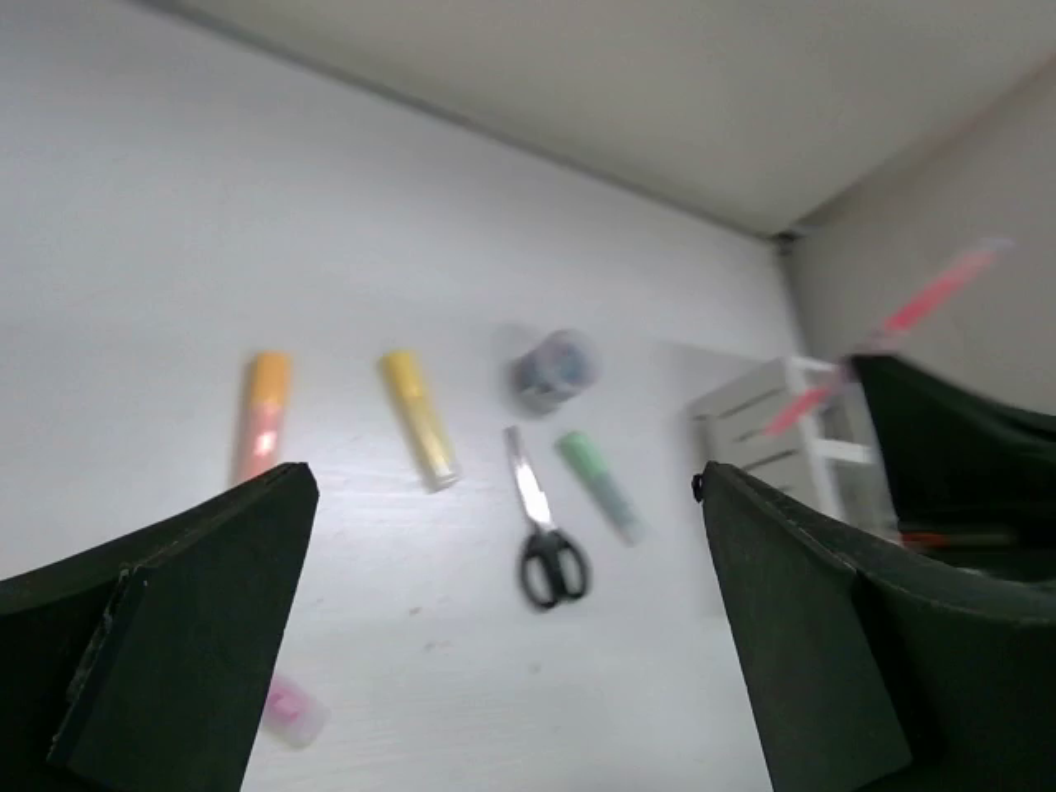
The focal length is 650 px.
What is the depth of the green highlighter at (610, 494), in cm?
60.9
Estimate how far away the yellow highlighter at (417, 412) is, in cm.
51.7
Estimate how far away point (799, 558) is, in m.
0.097
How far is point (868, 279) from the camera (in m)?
0.898
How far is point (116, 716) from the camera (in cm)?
7.9
